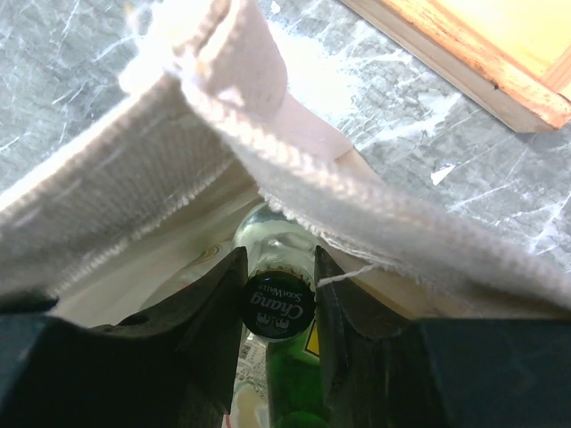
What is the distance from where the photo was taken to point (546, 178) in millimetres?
254

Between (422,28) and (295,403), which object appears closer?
(295,403)

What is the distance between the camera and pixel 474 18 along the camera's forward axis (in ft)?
0.772

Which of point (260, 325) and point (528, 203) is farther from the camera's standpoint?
point (528, 203)

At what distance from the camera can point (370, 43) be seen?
0.835ft

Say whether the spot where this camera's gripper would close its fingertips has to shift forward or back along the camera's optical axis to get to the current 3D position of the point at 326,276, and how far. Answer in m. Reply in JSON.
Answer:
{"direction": "back", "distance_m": 0.040}

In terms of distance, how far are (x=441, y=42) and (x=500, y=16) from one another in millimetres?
69

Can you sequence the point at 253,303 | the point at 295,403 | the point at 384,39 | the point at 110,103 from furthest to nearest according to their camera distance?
1. the point at 110,103
2. the point at 384,39
3. the point at 295,403
4. the point at 253,303

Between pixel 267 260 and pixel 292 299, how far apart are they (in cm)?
1.8

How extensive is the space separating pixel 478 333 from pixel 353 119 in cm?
25.1

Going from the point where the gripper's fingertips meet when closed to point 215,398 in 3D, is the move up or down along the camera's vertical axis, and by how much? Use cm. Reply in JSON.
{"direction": "down", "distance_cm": 3.3}

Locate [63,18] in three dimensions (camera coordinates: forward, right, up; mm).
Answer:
(288, -190, 161)

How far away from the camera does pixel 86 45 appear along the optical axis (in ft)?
0.952

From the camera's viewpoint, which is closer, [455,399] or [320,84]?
[455,399]

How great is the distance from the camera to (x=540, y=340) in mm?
32

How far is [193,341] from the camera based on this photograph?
2.98 inches

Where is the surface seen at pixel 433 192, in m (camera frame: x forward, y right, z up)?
(0.270, 0.109, 0.015)

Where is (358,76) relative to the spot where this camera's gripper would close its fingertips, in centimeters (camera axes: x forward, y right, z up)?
(11.1, 5.5, 12.0)

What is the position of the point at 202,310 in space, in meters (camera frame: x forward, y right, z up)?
(0.084, -0.022, -0.024)

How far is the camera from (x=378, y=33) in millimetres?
252

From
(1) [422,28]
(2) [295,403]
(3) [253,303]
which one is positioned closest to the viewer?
(3) [253,303]

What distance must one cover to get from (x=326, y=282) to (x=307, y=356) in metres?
0.095

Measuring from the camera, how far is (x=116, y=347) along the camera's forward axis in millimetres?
46

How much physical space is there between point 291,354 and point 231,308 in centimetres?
8.4

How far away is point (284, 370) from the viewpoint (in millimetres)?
184

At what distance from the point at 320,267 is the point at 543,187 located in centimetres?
22.5

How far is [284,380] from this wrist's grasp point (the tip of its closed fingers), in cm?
7.4
